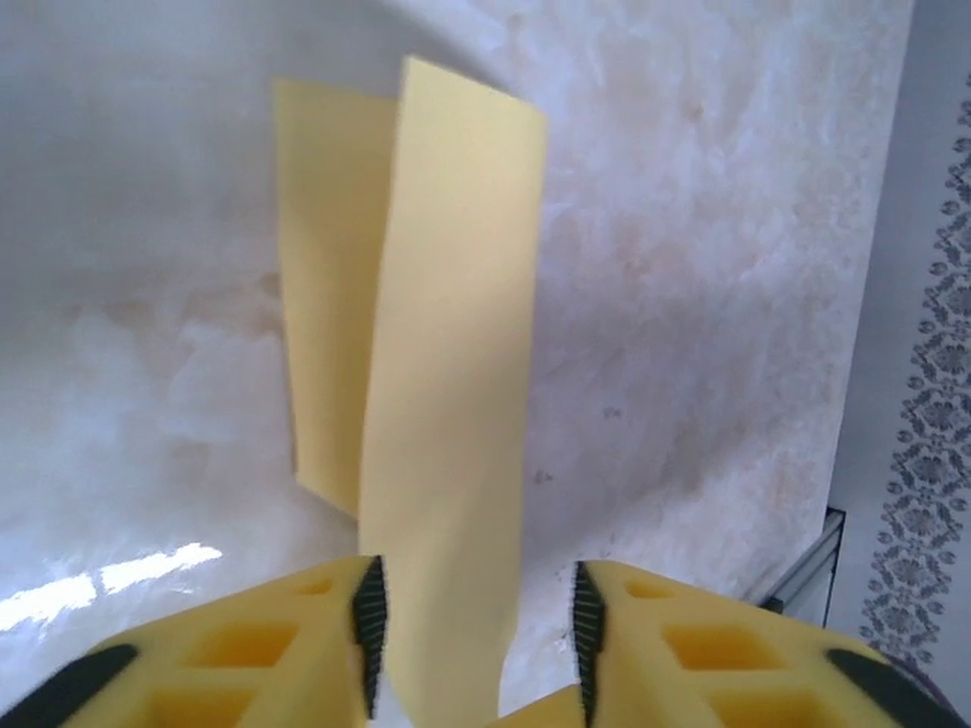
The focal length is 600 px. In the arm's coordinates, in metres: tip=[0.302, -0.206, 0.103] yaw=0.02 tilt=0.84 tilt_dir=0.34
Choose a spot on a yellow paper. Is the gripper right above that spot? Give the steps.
Yellow paper: pixel (336, 135)
Spot straight below the gripper: (228, 448)
Offset right in the image ≈ 0.036 m
Offset up in the image ≈ 0.081 m
Image right, in the arm's axes = (cos(yaw), sin(yaw)) = (cos(0.02), sin(0.02)) = (1.000, 0.020)
Image up, in the arm's axes = (-sin(yaw), cos(yaw)) = (-0.020, 1.000)
Move = offset right × image right + offset up × image up = 0.036 × (1.000, 0.020) + 0.081 × (-0.020, 1.000) = (0.034, 0.082) m
Goal = tip + move = (0.302, -0.206) + (0.034, 0.082) = (0.336, -0.124) m
Length of the move = √(0.034² + 0.082²) = 0.089 m
Lined up (within 0.02 m)? 0.089 ≥ 0.02, so no
